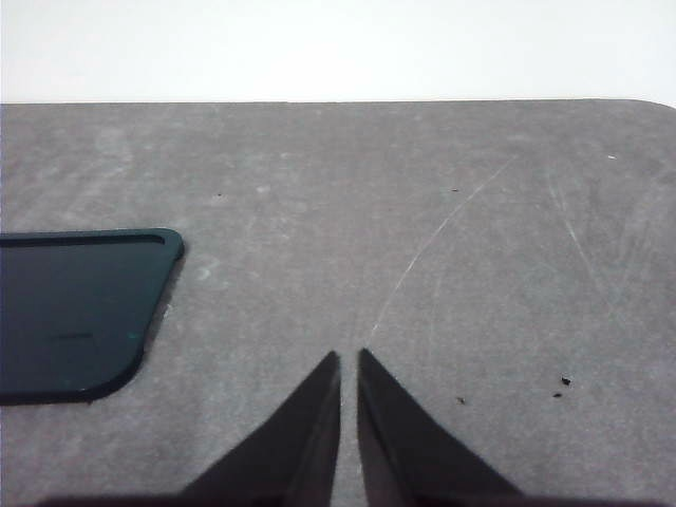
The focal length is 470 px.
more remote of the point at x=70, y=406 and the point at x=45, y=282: the point at x=45, y=282
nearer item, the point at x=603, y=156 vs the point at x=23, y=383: the point at x=23, y=383
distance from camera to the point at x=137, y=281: 33.0 cm
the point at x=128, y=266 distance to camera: 34.4 cm
